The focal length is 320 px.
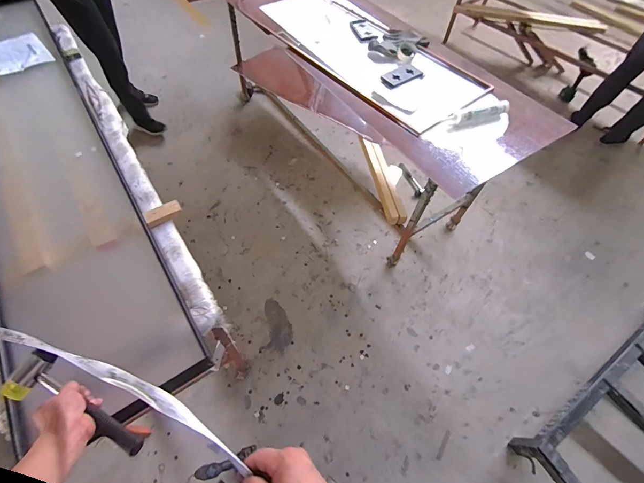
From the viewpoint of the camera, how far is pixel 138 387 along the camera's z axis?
424 mm

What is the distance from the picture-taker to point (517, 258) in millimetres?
2006

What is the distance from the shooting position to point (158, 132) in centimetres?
238.2

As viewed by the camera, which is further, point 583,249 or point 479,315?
point 583,249

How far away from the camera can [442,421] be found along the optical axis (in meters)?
1.457

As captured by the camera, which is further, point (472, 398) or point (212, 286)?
point (212, 286)

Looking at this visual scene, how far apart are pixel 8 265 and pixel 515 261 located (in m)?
2.316

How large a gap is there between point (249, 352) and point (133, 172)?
95.7 centimetres

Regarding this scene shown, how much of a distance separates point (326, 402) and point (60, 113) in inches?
62.71

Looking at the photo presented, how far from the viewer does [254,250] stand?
1900 mm

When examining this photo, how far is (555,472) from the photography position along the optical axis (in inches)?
48.77

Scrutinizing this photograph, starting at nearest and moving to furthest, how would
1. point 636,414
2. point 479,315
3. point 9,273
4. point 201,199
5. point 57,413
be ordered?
point 57,413 < point 9,273 < point 636,414 < point 479,315 < point 201,199

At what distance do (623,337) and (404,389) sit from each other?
111.8 cm

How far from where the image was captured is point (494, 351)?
1.666 m

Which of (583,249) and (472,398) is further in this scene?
(583,249)

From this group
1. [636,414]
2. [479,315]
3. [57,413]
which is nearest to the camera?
[57,413]

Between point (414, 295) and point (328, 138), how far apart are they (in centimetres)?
133.6

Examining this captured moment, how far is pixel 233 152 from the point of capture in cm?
239.8

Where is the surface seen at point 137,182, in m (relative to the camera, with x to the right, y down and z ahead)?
(-0.632, -0.199, 1.071)

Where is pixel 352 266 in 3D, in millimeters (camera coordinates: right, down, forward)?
(168, 141, 1850)

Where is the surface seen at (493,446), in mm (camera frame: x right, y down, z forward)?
(724, 871, 1406)

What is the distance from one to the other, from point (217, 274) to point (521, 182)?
2.072 meters

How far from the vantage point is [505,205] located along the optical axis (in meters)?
2.205
